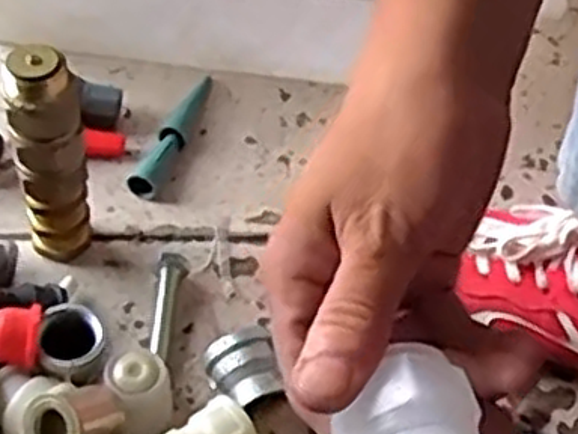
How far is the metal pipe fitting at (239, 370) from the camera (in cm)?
51.7
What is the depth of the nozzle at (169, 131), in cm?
66.0
